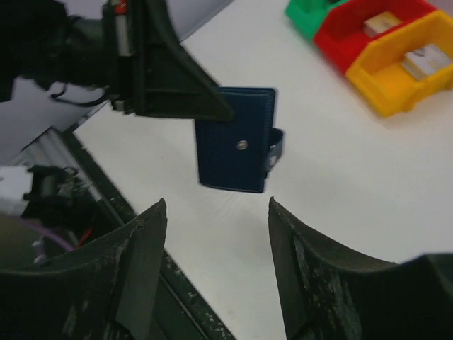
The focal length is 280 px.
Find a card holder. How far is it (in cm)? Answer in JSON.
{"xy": [233, 149], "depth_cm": 27.0}
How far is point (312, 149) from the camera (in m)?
0.513
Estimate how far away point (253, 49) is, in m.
0.662
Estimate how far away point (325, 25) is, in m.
0.563
